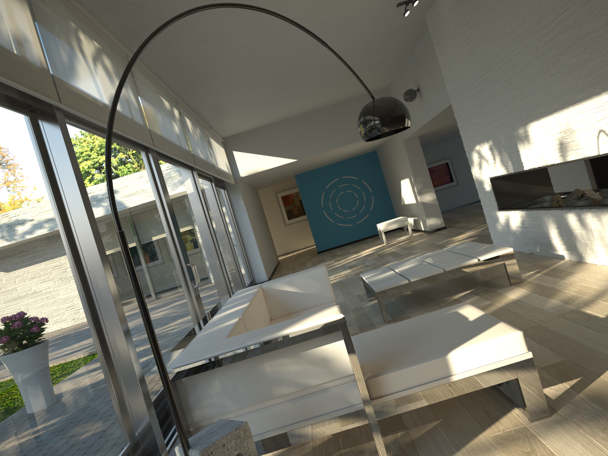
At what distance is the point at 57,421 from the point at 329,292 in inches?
88.9

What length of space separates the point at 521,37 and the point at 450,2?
152cm

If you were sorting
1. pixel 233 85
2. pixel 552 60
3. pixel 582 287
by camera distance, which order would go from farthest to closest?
pixel 233 85
pixel 552 60
pixel 582 287

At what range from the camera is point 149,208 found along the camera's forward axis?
4.37 m

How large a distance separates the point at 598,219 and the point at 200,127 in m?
5.80

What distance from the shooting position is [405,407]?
84.9 inches

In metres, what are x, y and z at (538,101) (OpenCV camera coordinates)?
(2.00, -1.02, 4.49)

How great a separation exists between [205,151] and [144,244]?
4143 mm

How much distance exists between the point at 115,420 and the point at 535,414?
6.91ft

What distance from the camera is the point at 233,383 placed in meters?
2.15

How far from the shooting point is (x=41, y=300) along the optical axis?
248 cm

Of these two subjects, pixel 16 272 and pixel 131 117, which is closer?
pixel 16 272

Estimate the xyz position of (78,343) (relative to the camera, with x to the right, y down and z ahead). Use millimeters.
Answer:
(-1157, 628, 2703)

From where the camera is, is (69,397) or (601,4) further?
(601,4)

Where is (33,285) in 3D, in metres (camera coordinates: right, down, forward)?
(-1.26, 0.30, 2.45)

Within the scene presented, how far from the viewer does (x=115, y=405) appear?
2901mm

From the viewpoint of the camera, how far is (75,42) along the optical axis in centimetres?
357

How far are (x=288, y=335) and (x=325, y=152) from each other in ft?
29.3

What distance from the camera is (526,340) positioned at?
3.10 m

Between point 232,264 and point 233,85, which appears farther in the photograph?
point 232,264

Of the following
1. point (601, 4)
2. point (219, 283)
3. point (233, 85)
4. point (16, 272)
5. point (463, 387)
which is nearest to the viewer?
point (463, 387)

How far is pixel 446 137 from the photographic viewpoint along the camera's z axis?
13.5 meters

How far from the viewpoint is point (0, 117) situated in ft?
8.57
